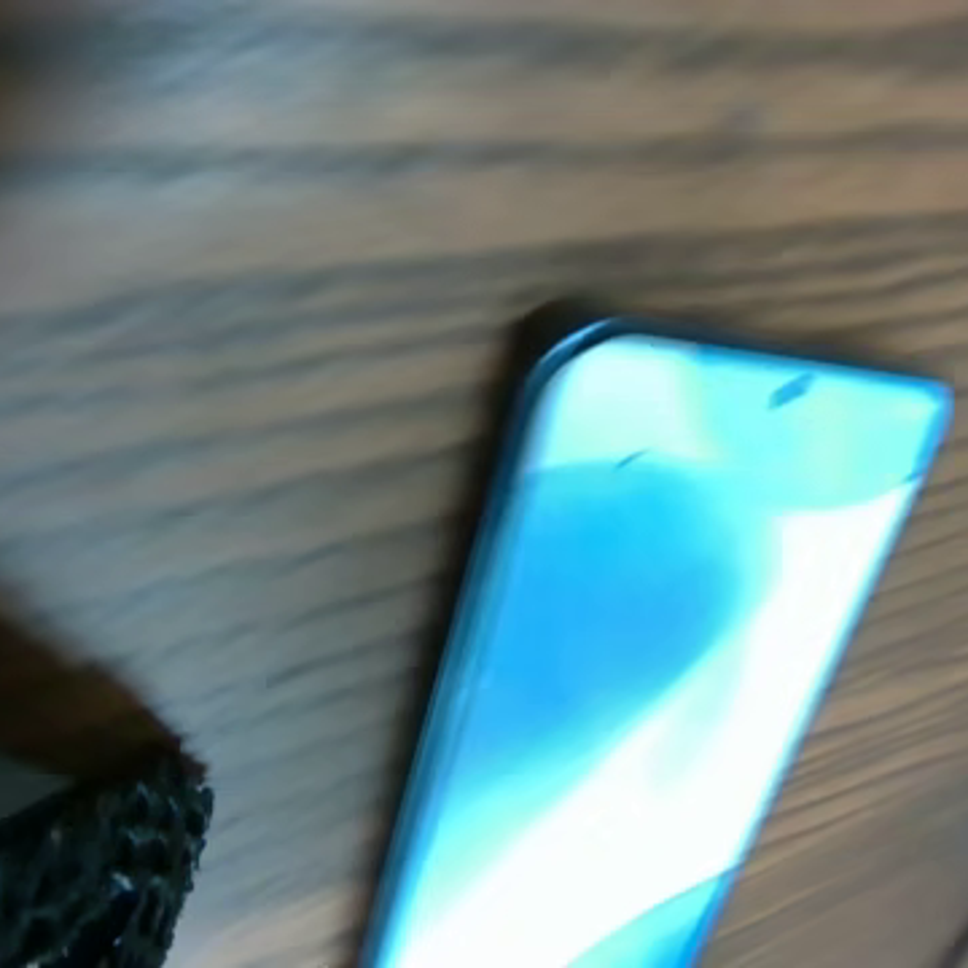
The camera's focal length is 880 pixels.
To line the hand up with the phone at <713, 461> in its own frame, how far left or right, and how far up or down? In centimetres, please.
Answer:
right: 1.4, then up: 2.6
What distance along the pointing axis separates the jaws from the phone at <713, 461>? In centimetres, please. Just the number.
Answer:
3.0
